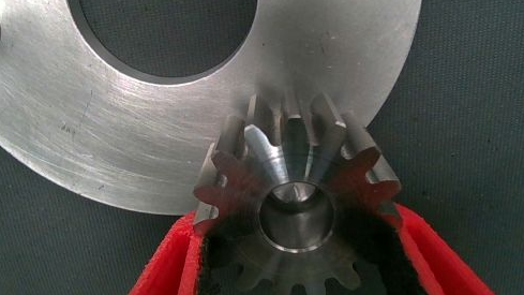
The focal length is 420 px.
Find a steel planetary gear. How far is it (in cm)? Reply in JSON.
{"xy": [283, 177], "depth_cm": 7.8}
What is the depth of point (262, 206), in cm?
8.8
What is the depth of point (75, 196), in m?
0.130
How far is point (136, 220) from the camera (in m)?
0.133
